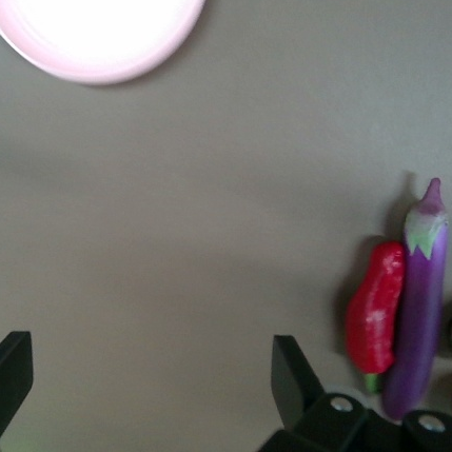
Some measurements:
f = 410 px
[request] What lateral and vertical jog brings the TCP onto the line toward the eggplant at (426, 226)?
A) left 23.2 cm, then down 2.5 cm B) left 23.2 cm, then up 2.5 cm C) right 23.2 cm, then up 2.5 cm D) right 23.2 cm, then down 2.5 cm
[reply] C)
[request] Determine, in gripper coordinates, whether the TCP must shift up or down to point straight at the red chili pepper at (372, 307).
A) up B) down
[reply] B)
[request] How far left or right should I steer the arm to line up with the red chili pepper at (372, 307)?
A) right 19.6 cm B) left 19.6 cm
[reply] A)
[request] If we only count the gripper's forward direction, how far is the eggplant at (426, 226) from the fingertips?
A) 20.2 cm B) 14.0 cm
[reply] A)
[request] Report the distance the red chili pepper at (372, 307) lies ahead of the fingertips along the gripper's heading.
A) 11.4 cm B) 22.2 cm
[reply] B)
